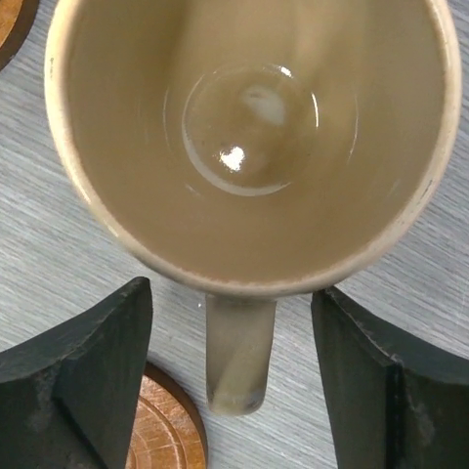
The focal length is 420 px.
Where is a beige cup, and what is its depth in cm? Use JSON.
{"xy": [254, 116], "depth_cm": 15.5}
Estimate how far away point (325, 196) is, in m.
0.126
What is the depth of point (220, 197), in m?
0.150
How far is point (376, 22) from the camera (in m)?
0.104
